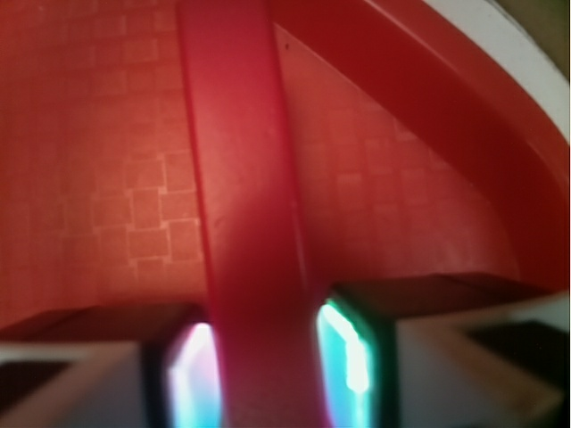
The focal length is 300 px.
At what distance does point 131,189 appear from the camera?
72 millimetres

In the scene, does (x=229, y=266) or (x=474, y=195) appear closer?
(x=229, y=266)

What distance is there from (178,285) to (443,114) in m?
0.07

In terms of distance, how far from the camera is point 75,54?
7.3cm

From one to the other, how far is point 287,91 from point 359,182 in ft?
0.10

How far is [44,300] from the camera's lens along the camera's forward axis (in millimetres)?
69

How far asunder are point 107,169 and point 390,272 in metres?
0.07

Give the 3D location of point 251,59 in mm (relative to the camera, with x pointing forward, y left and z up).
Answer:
(46, 3, 25)

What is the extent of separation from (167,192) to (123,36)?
0.145 ft

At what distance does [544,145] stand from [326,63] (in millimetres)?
55

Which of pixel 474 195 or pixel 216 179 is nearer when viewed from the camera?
pixel 216 179

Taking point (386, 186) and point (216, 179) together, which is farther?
point (386, 186)

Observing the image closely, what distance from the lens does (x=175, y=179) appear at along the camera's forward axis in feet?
0.24

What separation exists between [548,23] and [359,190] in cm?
9.3

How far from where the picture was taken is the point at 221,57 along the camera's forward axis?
0.150 feet

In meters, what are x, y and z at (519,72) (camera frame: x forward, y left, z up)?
(0.085, -0.080, 0.047)

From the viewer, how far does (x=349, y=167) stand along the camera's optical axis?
0.07 meters

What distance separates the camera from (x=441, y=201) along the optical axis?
0.07m

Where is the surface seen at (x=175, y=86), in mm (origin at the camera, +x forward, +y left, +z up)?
(74, 24, 33)

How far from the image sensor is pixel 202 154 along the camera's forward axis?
45mm

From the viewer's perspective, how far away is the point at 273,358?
0.146ft
